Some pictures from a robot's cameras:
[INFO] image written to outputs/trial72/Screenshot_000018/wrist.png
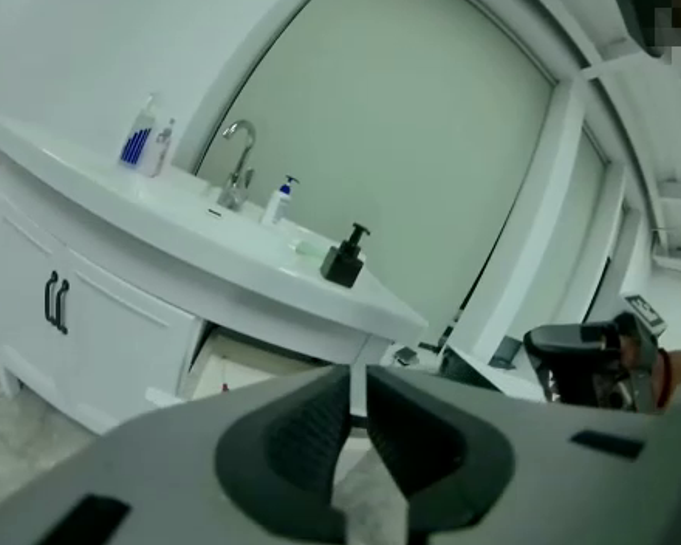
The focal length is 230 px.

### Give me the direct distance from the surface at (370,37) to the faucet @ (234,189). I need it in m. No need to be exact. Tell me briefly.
It's about 0.95 m.

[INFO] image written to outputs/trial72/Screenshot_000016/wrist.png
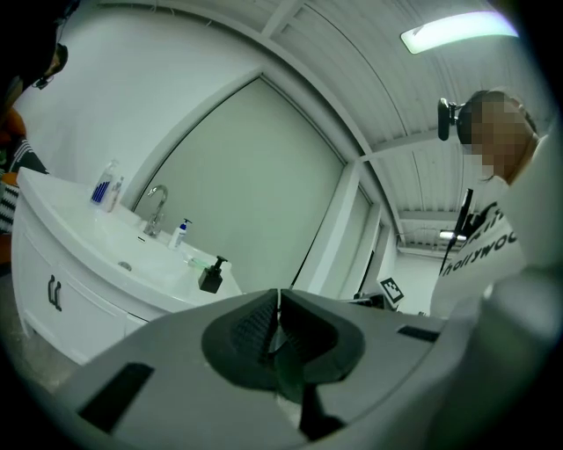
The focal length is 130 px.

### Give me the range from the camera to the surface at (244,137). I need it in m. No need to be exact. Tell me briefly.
Roughly 0.98 m from the viewpoint.

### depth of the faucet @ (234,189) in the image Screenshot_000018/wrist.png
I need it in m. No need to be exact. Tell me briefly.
Roughly 0.66 m from the viewpoint.

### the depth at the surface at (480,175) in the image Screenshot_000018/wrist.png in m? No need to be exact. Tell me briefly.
It's 1.07 m away.

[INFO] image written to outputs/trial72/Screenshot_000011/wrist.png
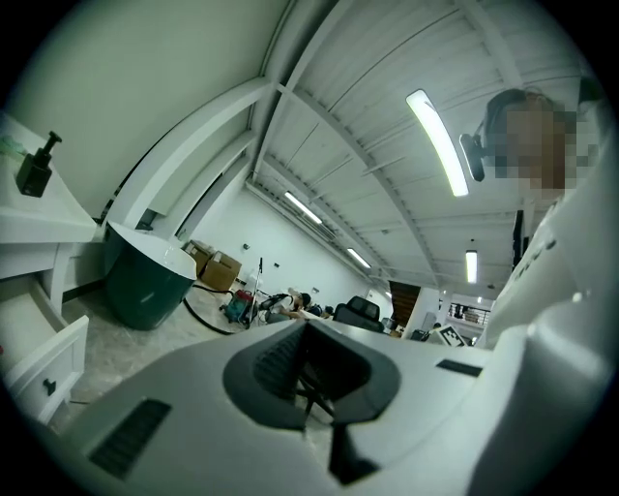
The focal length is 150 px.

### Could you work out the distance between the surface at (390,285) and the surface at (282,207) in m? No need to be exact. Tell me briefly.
Around 4.53 m, point to point.

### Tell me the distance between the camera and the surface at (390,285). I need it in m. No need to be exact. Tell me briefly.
Estimated at 4.81 m.

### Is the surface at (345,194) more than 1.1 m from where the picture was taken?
Yes.

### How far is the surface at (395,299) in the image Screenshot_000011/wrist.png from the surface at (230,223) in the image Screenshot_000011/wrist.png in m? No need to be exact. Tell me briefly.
It comes to 5.99 m.

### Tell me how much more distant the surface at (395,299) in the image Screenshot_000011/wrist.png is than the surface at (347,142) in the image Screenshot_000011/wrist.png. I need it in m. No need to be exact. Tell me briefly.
About 3.12 m further away.

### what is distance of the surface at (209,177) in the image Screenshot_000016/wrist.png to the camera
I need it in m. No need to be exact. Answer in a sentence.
The camera is 0.87 m from the surface at (209,177) in the image Screenshot_000016/wrist.png.

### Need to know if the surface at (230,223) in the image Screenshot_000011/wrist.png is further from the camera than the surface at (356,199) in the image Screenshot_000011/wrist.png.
Yes.

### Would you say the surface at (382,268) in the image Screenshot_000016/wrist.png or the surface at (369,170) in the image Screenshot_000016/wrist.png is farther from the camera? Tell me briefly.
The surface at (382,268) in the image Screenshot_000016/wrist.png, I'd say.

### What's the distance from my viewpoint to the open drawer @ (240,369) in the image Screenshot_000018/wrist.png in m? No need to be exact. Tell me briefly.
Estimated at 0.47 m.

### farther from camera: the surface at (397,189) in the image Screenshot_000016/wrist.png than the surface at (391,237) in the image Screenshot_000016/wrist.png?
No.

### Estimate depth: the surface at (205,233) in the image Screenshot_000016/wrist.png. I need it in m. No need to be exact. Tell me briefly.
I'd say 0.89 m.

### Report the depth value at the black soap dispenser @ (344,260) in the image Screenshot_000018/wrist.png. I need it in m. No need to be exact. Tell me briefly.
The depth is 0.49 m.

